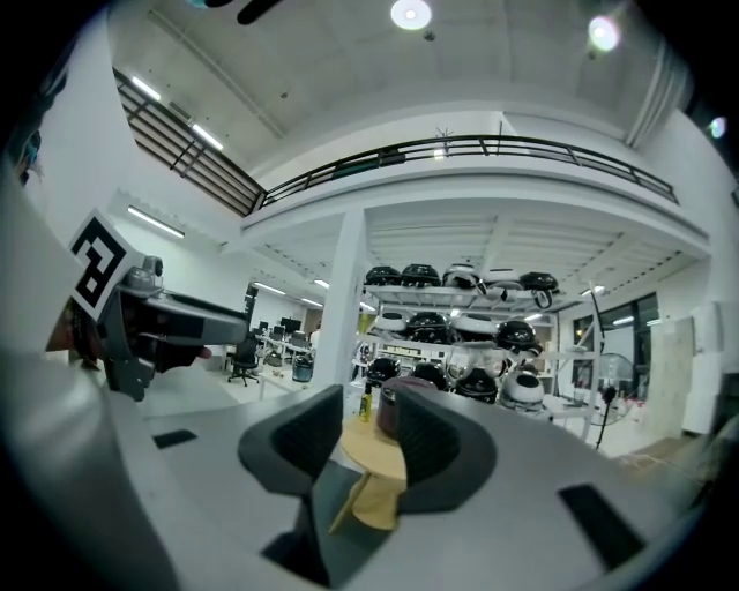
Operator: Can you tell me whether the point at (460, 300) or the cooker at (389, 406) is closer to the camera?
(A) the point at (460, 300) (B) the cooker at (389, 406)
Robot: (B) the cooker at (389, 406)
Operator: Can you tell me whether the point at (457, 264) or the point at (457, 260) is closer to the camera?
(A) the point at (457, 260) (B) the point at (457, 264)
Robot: (B) the point at (457, 264)
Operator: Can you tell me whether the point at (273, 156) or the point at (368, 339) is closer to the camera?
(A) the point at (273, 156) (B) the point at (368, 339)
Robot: (B) the point at (368, 339)
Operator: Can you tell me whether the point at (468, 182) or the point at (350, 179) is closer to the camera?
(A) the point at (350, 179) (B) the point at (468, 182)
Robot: (B) the point at (468, 182)
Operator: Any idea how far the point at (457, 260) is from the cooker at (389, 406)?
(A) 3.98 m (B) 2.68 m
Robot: (B) 2.68 m
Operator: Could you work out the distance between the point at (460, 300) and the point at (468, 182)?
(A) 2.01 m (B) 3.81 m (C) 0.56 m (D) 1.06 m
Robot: (D) 1.06 m
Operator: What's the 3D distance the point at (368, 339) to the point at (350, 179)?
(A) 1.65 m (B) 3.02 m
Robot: (A) 1.65 m
